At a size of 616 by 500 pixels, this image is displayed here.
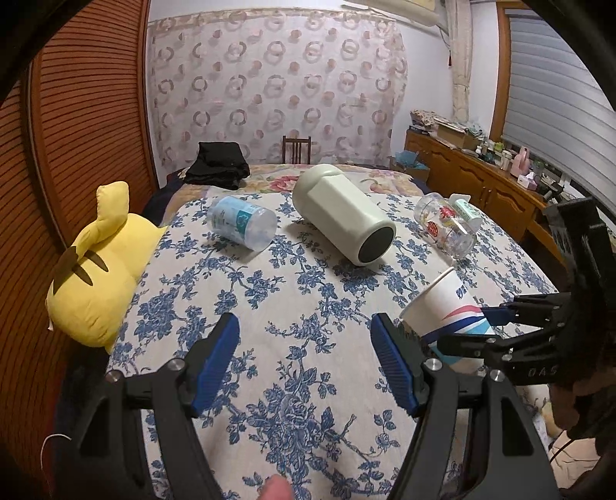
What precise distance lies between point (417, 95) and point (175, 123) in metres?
2.246

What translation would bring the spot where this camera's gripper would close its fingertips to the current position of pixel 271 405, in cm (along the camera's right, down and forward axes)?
(-2.6, 7.8, 2.1)

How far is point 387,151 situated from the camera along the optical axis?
2043mm

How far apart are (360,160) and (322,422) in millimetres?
2251

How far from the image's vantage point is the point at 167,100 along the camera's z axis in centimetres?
142.2

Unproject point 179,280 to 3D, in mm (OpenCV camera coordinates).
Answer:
(-147, 29, 247)

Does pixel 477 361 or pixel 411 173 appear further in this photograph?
pixel 411 173

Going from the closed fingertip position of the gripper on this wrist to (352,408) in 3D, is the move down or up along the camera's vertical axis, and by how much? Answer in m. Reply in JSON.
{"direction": "down", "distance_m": 0.083}

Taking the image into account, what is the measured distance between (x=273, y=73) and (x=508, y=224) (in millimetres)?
2026

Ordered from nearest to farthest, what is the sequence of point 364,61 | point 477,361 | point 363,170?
point 477,361
point 363,170
point 364,61

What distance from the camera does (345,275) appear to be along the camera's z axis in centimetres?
27.0

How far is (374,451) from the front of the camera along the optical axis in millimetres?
122

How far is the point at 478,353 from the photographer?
0.123m

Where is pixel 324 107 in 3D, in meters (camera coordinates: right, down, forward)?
(0.155, -1.275, 1.746)

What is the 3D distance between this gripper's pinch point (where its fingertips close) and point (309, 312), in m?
0.099

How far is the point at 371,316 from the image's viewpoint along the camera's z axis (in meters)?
0.226

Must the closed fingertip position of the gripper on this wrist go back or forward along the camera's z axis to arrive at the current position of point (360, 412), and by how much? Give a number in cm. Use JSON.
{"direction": "forward", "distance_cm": 1.9}

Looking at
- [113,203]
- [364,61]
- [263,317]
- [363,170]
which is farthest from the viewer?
[364,61]

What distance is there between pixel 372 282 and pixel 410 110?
91.40 inches

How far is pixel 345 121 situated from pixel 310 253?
77.74 inches

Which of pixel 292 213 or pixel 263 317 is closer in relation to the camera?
pixel 263 317

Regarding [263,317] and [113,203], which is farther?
[113,203]

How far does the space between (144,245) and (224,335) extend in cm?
54.0

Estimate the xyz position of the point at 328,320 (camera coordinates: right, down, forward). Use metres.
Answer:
(0.021, 0.062, 0.221)

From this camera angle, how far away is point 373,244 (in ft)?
0.853

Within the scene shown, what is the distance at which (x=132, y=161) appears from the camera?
792 mm

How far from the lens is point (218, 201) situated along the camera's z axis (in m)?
0.288
